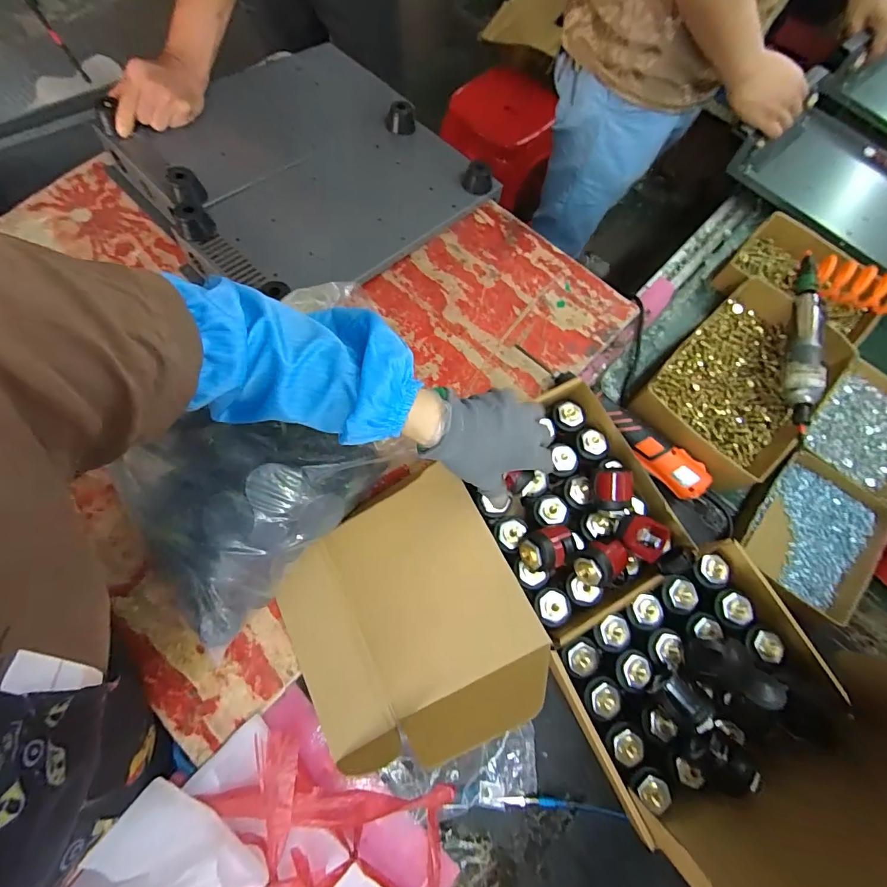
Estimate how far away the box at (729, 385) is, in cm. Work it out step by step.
Opposite edges: (842, 335), (712, 487)
Actual size across the line of sight ≈ 27.5 cm
Size in the image = √((842 - 712)² + (487 - 335)²) = 200 px
Focal length ≈ 430 px
Distance = focal length · actual size / size in the image = 430 · 27.5 / 200 = 59.1 cm
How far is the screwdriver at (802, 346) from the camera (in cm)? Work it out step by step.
Opposite edges: (804, 256), (804, 436)
Actual size across the line of sight ≈ 23.5 cm
Size in the image = 436 - 256 = 180 px
Distance = focal length · actual size / size in the image = 430 · 23.5 / 180 = 56.1 cm
